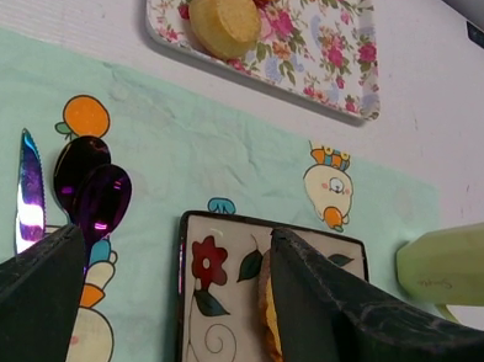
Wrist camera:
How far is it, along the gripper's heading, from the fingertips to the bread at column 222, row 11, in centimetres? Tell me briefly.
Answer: 28.0 cm from the fingertips.
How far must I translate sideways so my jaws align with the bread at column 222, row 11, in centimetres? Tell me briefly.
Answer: 2.8 cm to the right to line up with the bread at column 222, row 11.
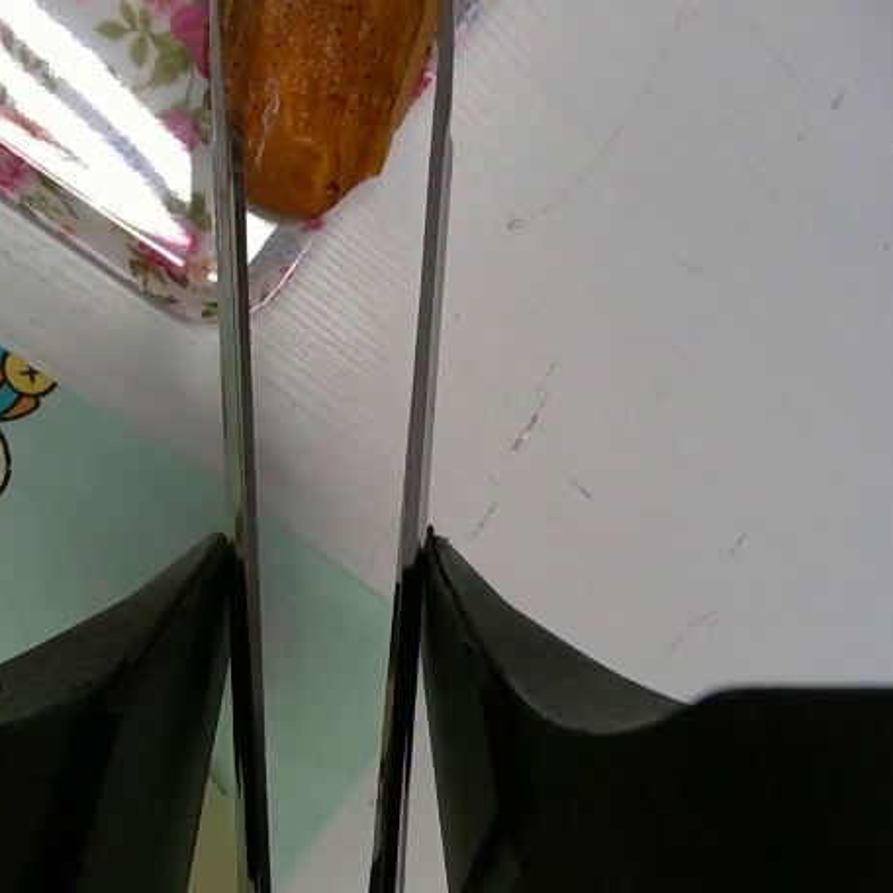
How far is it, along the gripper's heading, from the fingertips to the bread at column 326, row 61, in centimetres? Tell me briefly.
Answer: 11.9 cm from the fingertips.
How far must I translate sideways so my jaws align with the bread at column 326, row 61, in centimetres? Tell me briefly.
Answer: 0.3 cm to the left to line up with the bread at column 326, row 61.
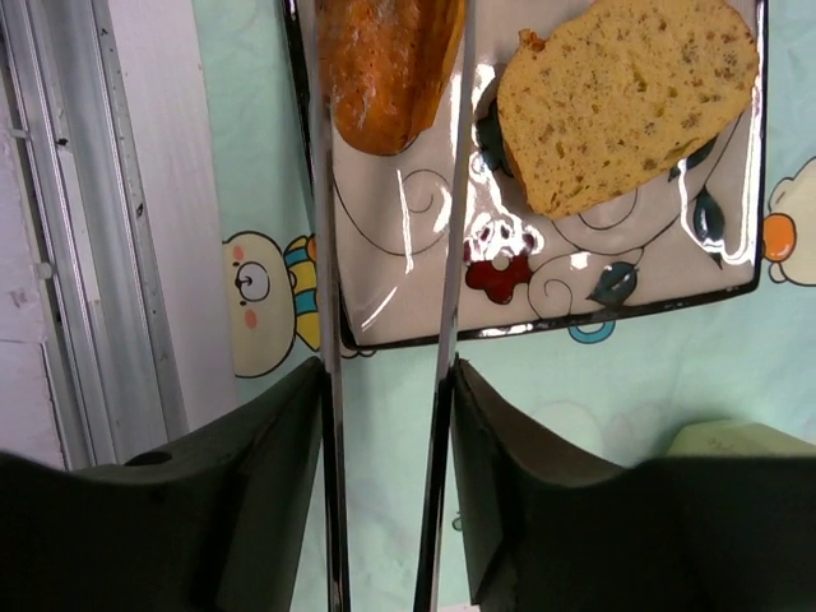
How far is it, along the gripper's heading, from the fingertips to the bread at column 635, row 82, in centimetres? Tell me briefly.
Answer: 12.9 cm from the fingertips.
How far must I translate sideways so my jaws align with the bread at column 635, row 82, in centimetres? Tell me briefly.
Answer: 10.2 cm to the right to line up with the bread at column 635, row 82.
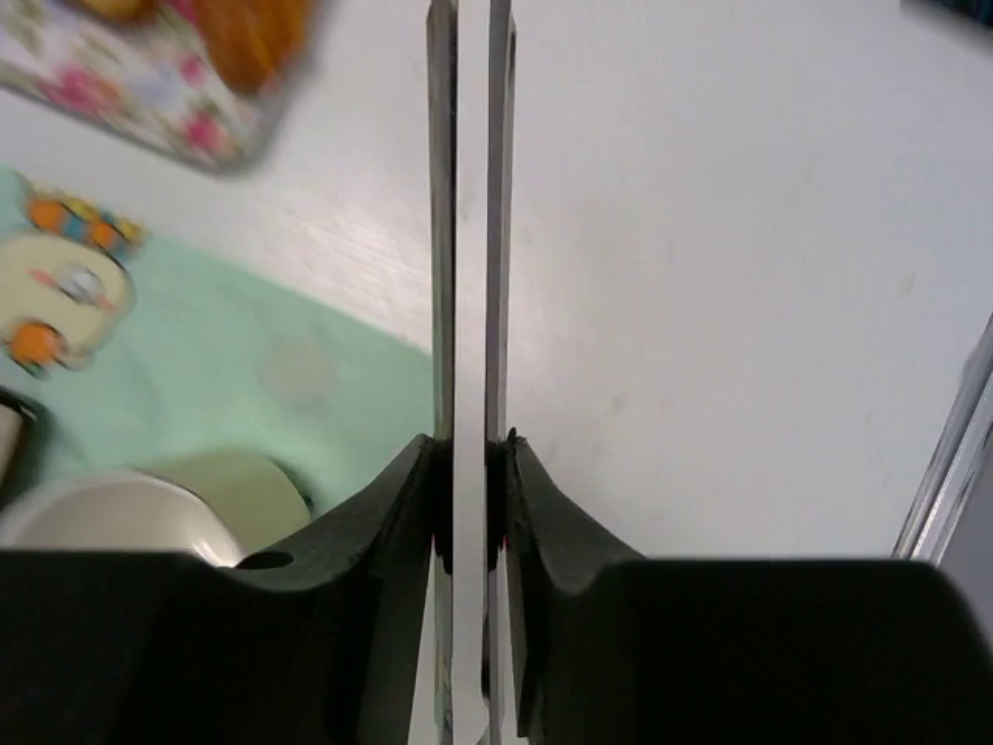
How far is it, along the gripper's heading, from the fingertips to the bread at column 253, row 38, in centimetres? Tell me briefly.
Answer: 20.1 cm from the fingertips.
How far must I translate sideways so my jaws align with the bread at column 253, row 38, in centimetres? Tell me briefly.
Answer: 10.2 cm to the left to line up with the bread at column 253, row 38.
